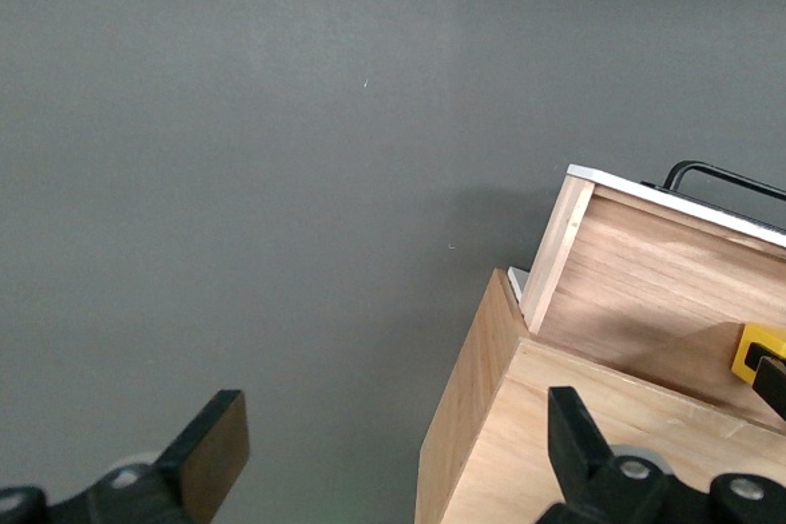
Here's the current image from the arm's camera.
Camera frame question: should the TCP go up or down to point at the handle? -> Shift up.
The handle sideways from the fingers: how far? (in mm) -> Estimate: 255mm to the right.
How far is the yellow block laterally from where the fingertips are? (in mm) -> Roughly 301mm to the right.
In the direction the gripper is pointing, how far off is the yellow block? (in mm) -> I'd say 255mm.
